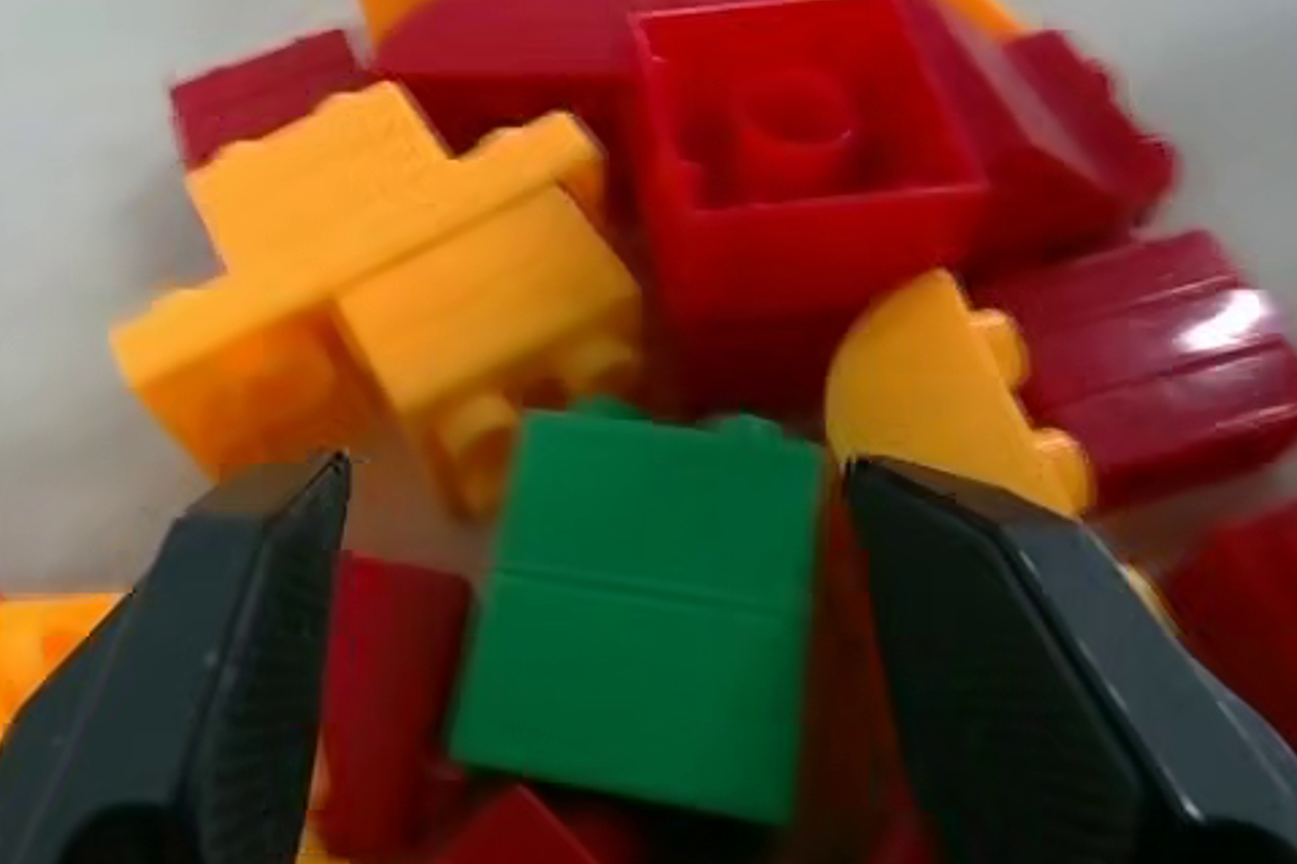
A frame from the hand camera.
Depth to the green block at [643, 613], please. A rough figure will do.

10 centimetres.

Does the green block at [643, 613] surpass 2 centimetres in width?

Yes.

